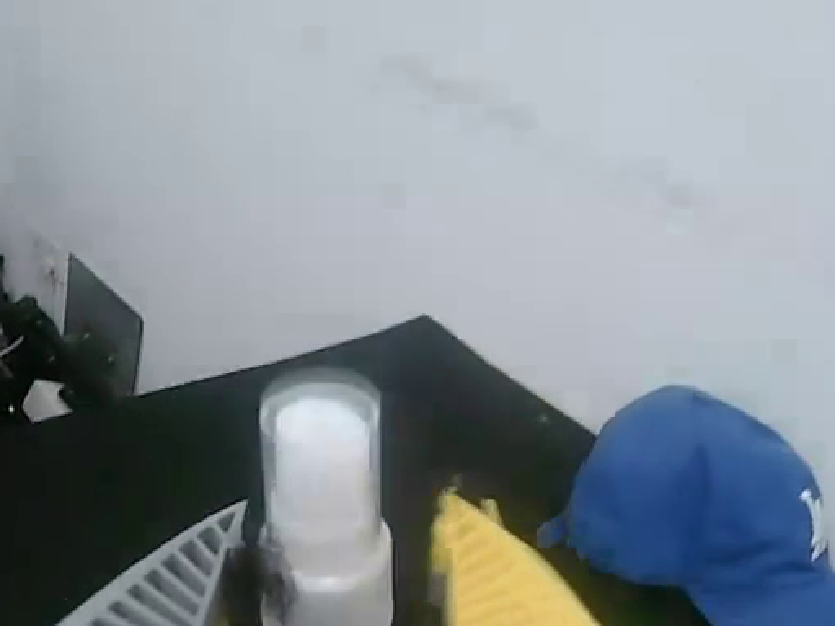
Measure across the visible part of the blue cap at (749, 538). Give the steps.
True size ≈ 14.3 cm
Edges: (705, 615), (798, 457)
Size in pixels = √((798 − 705)² + (615 − 457)²) = 183 px
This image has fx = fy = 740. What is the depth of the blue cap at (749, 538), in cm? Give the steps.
Distance = focal length × true size / size in pixels = 740 × 14.3 / 183 = 57.8 cm
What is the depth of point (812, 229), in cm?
58.5
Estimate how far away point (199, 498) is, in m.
0.562
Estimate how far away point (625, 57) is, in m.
0.646
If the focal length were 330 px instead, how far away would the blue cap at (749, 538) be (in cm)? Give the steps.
Distance = focal length × true size / size in pixels = 330 × 14.3 / 183 = 25.8 cm
